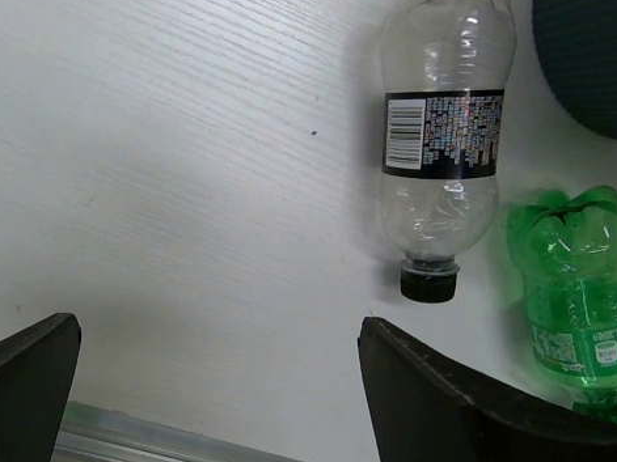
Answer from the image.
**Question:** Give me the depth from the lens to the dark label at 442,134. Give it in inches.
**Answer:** Approximately 9.4 in.

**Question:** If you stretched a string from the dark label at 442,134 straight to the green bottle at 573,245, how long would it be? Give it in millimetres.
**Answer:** It's about 102 mm.

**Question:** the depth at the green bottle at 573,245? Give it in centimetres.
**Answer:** I'd estimate 27.0 cm.

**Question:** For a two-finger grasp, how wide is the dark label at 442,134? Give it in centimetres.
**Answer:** Roughly 5.3 cm.

